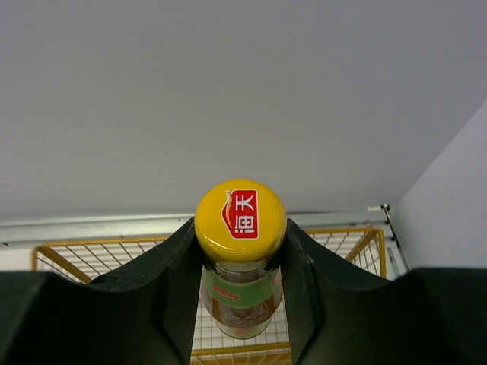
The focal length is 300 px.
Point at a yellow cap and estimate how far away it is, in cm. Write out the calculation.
Position in the image: (240, 214)
Edges: (195, 224), (285, 217)
Apparent size = √((285 - 195)² + (224 - 217)²) = 90 px
Physical size ≈ 3.2 cm
Distance = focal length × physical size / apparent size = 300 × 3.2 / 90 = 10.7 cm
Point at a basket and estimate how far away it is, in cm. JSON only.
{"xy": [66, 264], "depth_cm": 24.2}
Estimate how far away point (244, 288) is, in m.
0.12
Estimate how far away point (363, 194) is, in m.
0.48
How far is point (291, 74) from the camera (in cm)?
28.1
